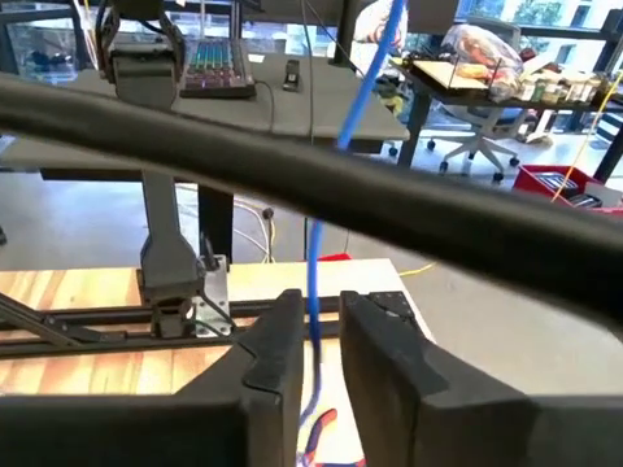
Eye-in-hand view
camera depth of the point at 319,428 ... 52 centimeters
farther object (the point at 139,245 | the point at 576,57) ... the point at 576,57
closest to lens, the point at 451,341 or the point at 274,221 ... the point at 451,341
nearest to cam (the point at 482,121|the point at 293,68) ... the point at 293,68
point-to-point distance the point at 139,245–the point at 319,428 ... 168 centimeters
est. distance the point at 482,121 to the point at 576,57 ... 125 centimeters
